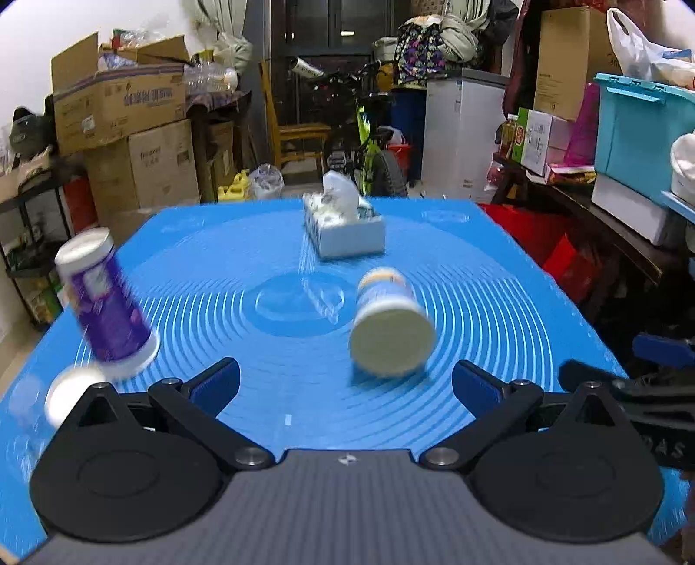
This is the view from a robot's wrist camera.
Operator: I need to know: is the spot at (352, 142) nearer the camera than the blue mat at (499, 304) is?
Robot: No.
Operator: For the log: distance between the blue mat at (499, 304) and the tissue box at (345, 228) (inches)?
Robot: 8.3
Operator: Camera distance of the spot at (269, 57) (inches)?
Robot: 74.9
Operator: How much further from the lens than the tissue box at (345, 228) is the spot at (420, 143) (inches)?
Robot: 61.3
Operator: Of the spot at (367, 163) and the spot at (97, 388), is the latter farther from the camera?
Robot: No.
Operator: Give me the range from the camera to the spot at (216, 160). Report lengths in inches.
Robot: 55.8
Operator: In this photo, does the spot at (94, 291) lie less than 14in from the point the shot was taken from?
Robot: Yes.
